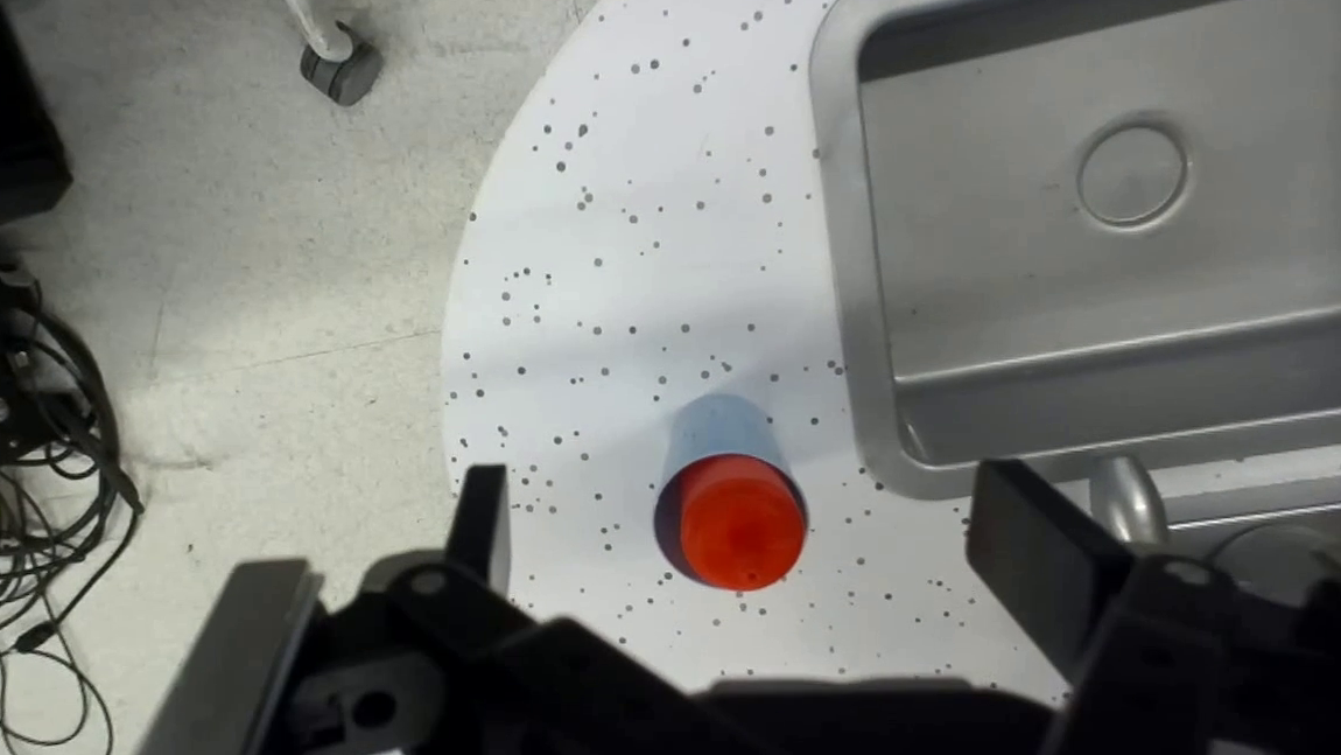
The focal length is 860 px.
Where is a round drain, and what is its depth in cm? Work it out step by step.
Pixel: (1135, 166)
Edge pixels: (1106, 138), (1157, 213)
Apparent size = sqrt((1157 - 1106)^2 + (213 - 138)^2) = 91 px
True size ≈ 3.7 cm
Depth = focal length * true size / apparent size = 860 * 3.7 / 91 = 35.0 cm
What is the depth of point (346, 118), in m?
0.840
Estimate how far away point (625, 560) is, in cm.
33.9
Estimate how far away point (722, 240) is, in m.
0.297
